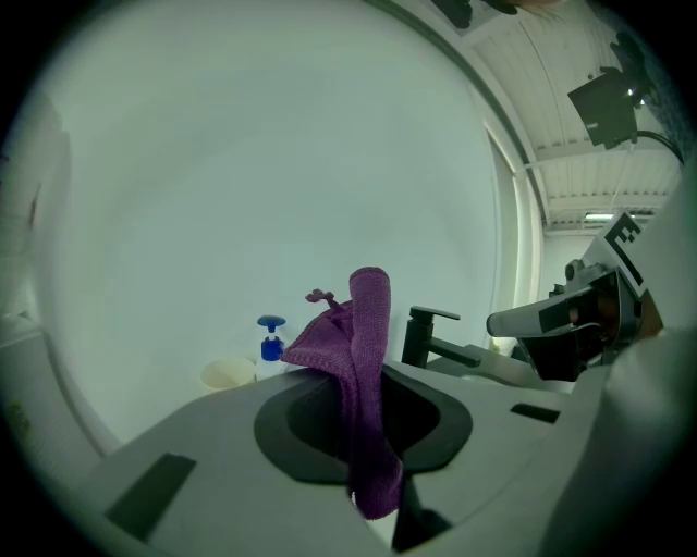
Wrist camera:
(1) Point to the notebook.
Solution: I can't answer that: there isn't a notebook in the photo.
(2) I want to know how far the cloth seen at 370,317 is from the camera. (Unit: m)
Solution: That's 0.098 m.
